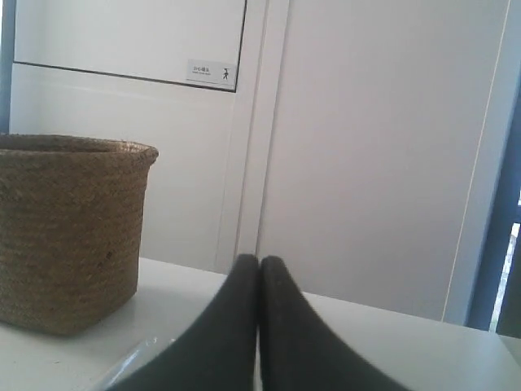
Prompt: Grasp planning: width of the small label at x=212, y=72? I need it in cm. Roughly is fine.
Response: I'd estimate 7 cm.

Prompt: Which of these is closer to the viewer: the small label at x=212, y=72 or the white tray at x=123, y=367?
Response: The nearer one is the white tray.

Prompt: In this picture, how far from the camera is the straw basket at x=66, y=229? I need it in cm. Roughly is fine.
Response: Maybe 48 cm.

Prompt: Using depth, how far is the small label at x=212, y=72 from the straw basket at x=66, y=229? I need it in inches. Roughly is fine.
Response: Straight line: 29 in.

